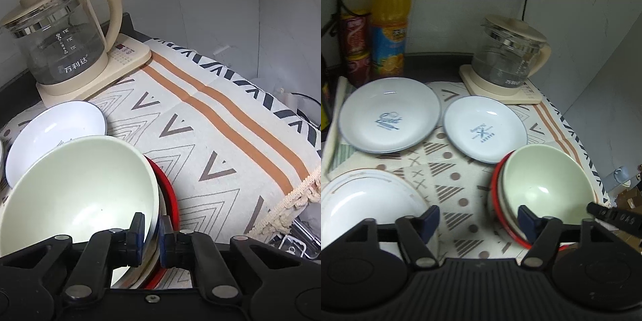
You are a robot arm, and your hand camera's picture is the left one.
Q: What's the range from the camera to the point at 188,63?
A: 16.2 inches
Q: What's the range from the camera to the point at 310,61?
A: 28.9 inches
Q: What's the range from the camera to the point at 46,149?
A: 14.1 inches
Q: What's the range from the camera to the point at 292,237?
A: 26.6 inches
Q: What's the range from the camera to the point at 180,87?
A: 15.0 inches
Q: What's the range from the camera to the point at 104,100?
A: 15.6 inches
